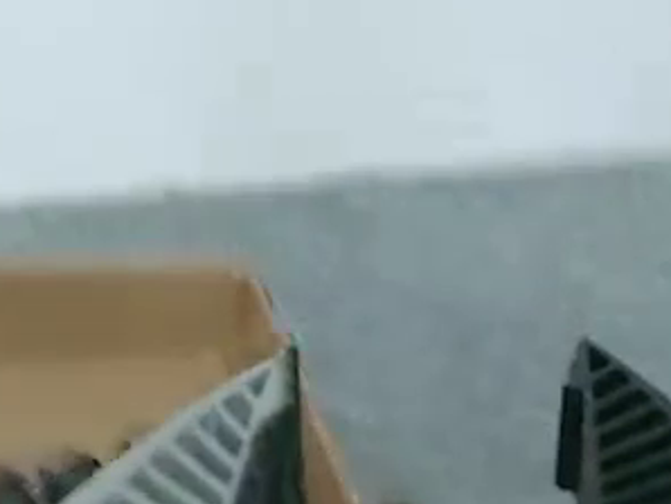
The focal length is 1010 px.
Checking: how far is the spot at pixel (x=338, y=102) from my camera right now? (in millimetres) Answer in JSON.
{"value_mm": 545}
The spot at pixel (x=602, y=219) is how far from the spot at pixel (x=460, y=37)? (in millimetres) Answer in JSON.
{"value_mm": 127}
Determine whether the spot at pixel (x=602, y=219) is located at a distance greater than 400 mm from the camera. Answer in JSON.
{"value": true}
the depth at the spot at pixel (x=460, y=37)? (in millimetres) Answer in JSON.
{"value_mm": 554}
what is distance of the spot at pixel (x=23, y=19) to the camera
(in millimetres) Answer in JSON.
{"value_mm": 446}
